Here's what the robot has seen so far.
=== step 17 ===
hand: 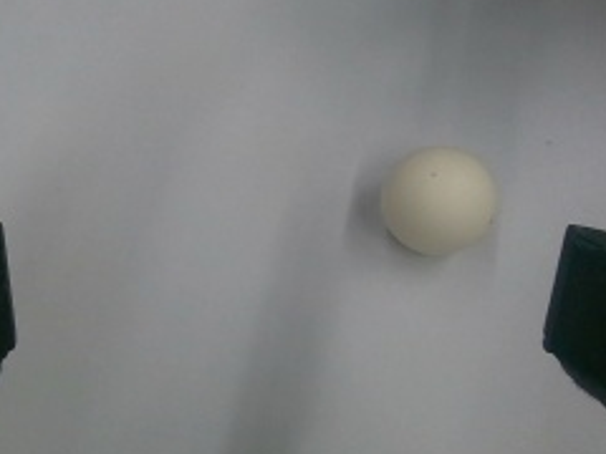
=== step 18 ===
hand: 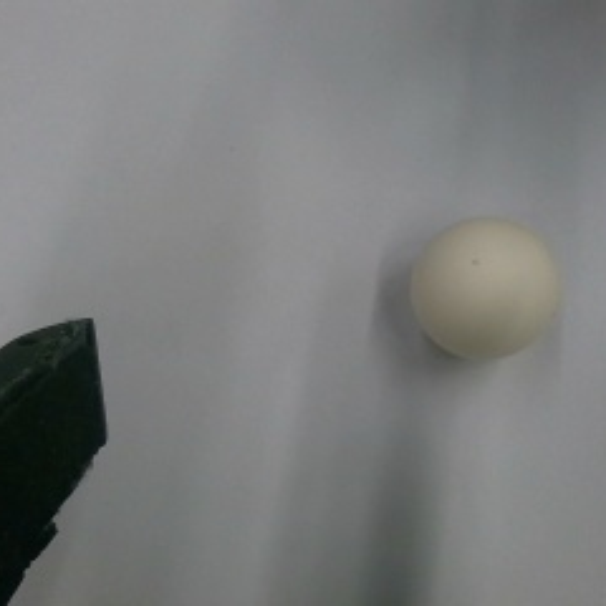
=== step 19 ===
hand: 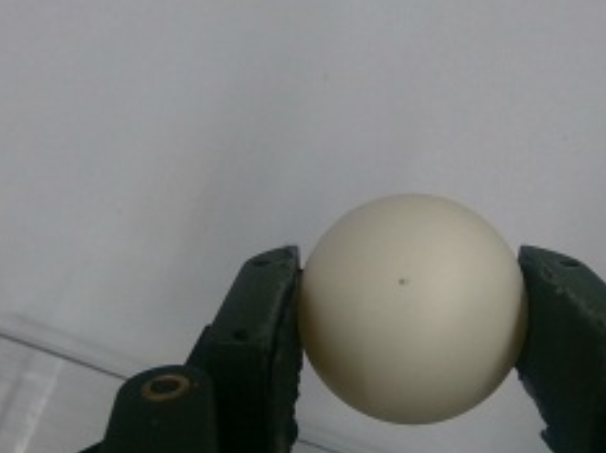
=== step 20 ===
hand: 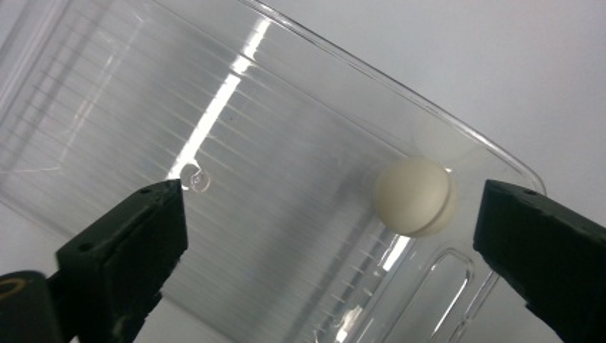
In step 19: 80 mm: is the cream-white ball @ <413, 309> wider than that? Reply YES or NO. NO
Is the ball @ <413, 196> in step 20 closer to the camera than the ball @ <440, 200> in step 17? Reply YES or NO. YES
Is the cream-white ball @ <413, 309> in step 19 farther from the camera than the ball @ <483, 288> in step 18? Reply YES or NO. NO
